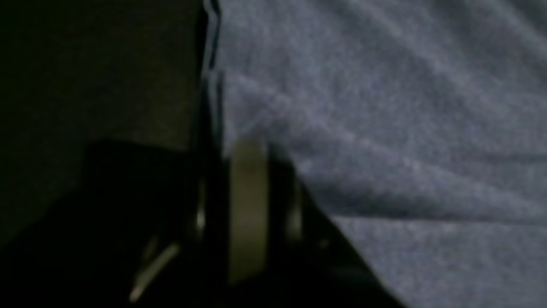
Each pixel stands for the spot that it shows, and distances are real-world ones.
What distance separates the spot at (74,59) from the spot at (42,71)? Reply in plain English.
Taking depth into account, the spot at (74,59) and the spot at (42,71) are 0.014 m apart.
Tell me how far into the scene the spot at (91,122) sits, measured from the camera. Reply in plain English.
The range from the camera to the spot at (91,122) is 0.183 m.
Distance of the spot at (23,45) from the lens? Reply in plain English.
The depth of the spot at (23,45) is 0.187 m.
